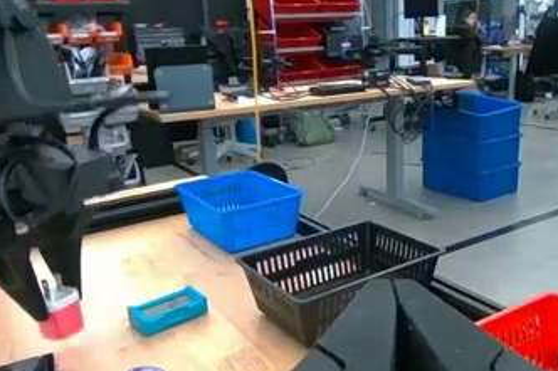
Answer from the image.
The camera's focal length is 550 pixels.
**The adapter at 59,311: left or right of the hand?**
Left.

**camera image wise should i go up or down to be aiming at the adapter at 59,311**
Down.

**How far must I push the gripper forward so the fingertips line up with the adapter at 59,311?**
About 28.6 cm.

